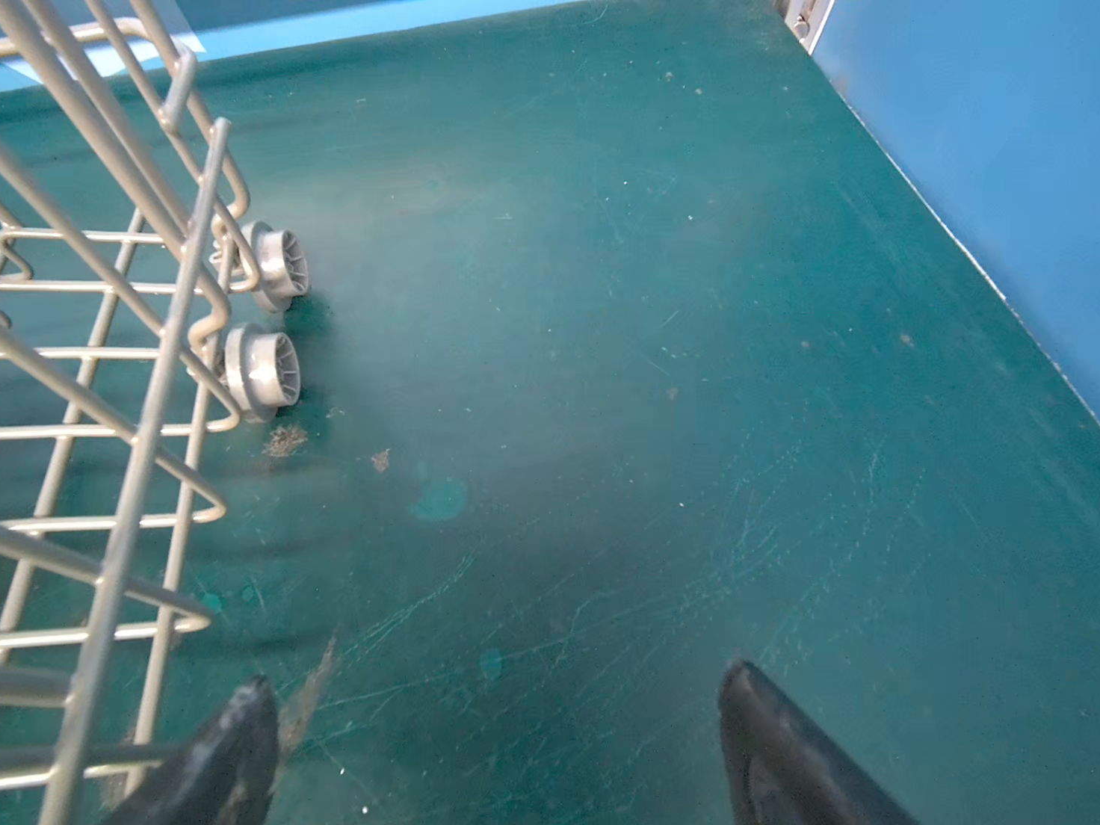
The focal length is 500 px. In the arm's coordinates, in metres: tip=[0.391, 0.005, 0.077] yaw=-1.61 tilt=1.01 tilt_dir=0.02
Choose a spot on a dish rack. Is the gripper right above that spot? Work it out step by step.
Dish rack: pixel (233, 365)
Where the gripper would land: (496, 709)
Error right in the image ≈ -0.090 m
Error up in the image ≈ 0.100 m
Image right, in the arm's axes = (cos(yaw), sin(yaw)) = (cos(-1.61), sin(-1.61)) = (-0.039, -0.999)
Image up, in the arm's axes = (-sin(yaw), cos(yaw)) = (0.999, -0.039)
Move = error right * image right + error up * image up = -0.090 * (-0.039, -0.999) + 0.100 * (0.999, -0.039) = (0.103, 0.086) m
New position = tip + move = (0.391, 0.005) + (0.103, 0.086) = (0.494, 0.091) m
Length of the move = sqrt(0.103^2 + 0.086^2) = 0.134 m
Lined up (within 0.02 m)? 0.134 >= 0.02, so no
